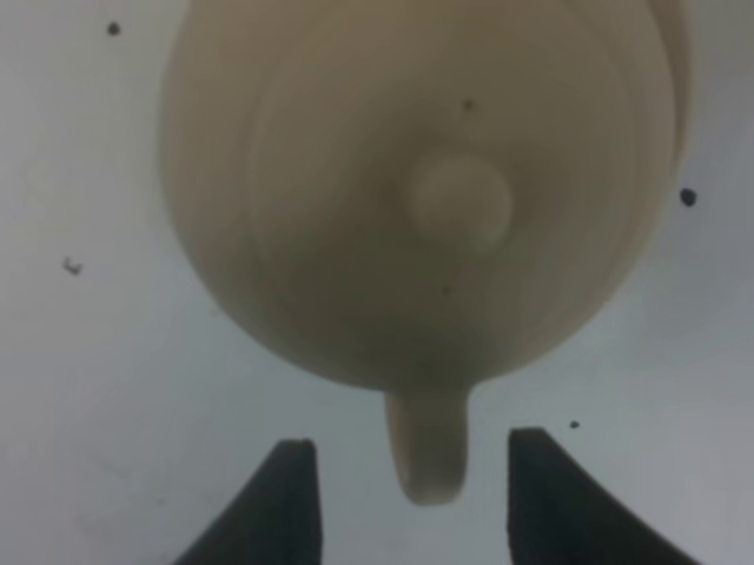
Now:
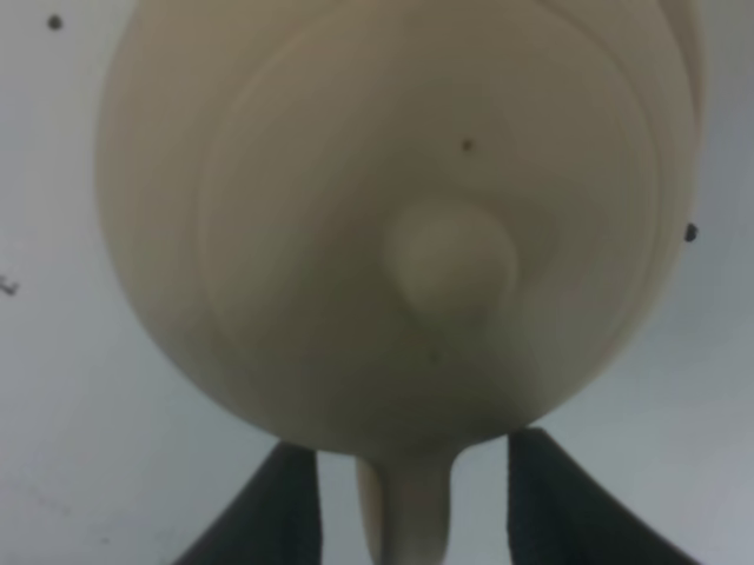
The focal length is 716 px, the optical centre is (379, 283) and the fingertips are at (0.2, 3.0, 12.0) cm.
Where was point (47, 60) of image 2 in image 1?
[108, 64]
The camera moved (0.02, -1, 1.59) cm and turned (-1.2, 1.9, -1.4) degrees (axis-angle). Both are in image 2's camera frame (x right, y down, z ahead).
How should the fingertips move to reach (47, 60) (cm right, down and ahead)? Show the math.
Same point in image 1: (108, 64)
Lens distortion: small
With the camera's turn undone = (108, 64) rotated by (1.2, -1.9, 1.4) degrees = (84, 37)
Disparity in x = 84 - 47 = 37 px
Pixels from centre = 84 - 379 = -295 px
Depth = (focal length * move right - pixels from centre * move ahead) / disparity = (716 * 0.02 - (-295) * 1.59) / 37 = (14.32 - (-469.05)) / 37 = 483.37 / 37 = 13.1 cm
Right of the camera = (x - centre x) * depth / focal length = (47 - 379) * 13.1 / 716 = -6.1 cm
Down from the camera = (y - centre y) * depth / focal length = (60 - 283) * 13.1 / 716 = -4.1 cm
From the fingertips = (right, down, depth) - fingertips = (-6.1, -4.1, 13.1) - (0.2, 3.0, 12.0) = (-6.3, -7.1, 1.1) cm
Between the fingers? no
